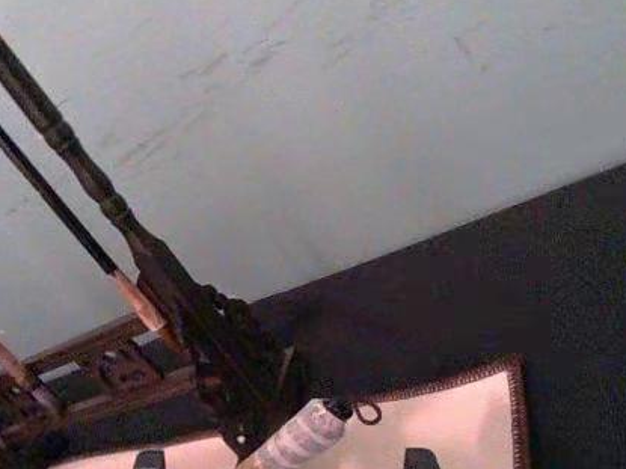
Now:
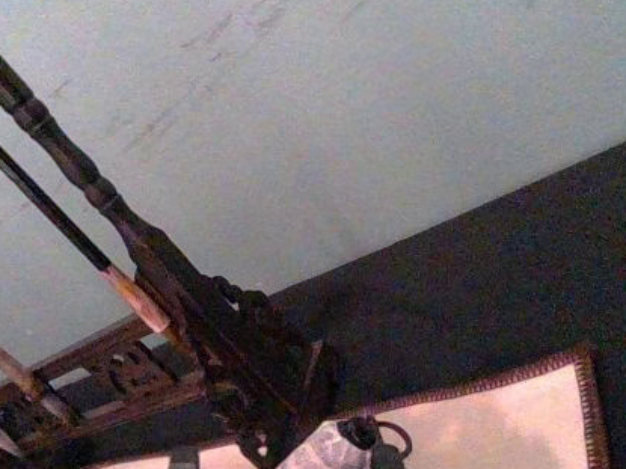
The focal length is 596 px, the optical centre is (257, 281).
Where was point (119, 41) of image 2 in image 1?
[121, 67]
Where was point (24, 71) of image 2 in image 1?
hidden
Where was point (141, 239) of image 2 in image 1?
[146, 248]
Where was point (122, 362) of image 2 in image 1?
[114, 358]
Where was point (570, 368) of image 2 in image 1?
[503, 374]
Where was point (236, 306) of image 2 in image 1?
[222, 312]
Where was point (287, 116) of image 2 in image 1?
[269, 146]
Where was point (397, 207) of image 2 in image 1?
[362, 232]
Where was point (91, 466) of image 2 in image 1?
[66, 459]
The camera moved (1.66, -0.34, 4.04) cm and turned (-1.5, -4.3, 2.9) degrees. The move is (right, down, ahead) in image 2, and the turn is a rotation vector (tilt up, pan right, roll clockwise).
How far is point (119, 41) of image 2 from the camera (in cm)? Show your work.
Same point in image 1: (121, 67)
Lens distortion: small
With the camera's turn undone = (121, 67) rotated by (1.5, 4.3, -2.9) degrees = (155, 59)
Disparity in x = 155 − 119 = 36 px
Pixels from centre = 155 − 257 = -102 px
Depth = (focal length × move right − pixels from centre × move ahead) ÷ disparity = (596 × 1.66 − (-102) × 4.04) ÷ 36 = (989.36 − (-412.08)) ÷ 36 = 1401.44 ÷ 36 = 38.9 cm
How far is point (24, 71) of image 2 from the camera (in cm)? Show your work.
Same point in image 1: hidden, so can't triangulate
Estimated depth ≈ 42.1 cm
